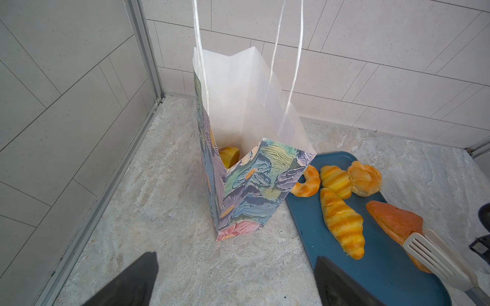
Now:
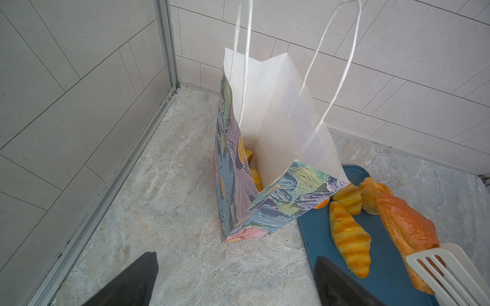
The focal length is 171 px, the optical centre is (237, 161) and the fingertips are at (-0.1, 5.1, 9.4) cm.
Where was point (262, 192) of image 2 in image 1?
[234, 173]
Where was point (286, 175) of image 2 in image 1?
[260, 157]
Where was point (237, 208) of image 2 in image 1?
[218, 196]
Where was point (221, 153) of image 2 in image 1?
[203, 150]
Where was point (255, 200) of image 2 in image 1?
[228, 181]
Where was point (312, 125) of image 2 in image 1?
[282, 108]
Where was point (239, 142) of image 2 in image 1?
[210, 130]
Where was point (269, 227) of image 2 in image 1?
[260, 217]
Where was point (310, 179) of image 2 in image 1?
[281, 157]
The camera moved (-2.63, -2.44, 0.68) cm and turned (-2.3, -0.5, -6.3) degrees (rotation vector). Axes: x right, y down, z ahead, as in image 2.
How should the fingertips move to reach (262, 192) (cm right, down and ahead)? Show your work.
Same point in image 1: (234, 173)
Lens distortion: small
Without the rotation = (234, 173) rotated by (2.3, 0.5, 6.3) degrees = (235, 166)
Shift in x = 235 - 262 = -27 px
Pixels from centre = 235 - 237 = -2 px
Depth = (focal length * move right - pixels from centre * move ahead) / shift = (171 * (-2.63) - (-2) * 0.68) / (-27) = (-449.73 - (-1.36)) / (-27) = -448.37 / (-27) = 16.6 cm
Right of the camera ~ 2.4 cm
Down from the camera ~ 2.8 cm
From the fingertips = (right, down, depth) - fingertips = (2.4, 2.8, 16.6) - (-0.1, 5.1, 9.4) = (2.5, -2.3, 7.2) cm
Would the fingertips close on that exact spot? no
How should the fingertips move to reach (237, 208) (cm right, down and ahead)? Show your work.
Same point in image 1: (218, 196)
Lens distortion: small
Without the rotation = (218, 196) rotated by (2.3, 0.5, 6.3) degrees = (216, 187)
Shift in x = 216 - 237 = -21 px
Pixels from centre = 216 - 237 = -21 px
Depth = (focal length * move right - pixels from centre * move ahead) / shift = (171 * (-2.63) - (-21) * 0.68) / (-21) = (-449.73 - (-14.28)) / (-21) = -435.45 / (-21) = 20.7 cm
Right of the camera ~ 0.1 cm
Down from the camera ~ 5.3 cm
From the fingertips = (right, down, depth) - fingertips = (0.1, 5.3, 20.7) - (-0.1, 5.1, 9.4) = (0.2, 0.2, 11.3) cm
Would the fingertips close on that exact spot? no
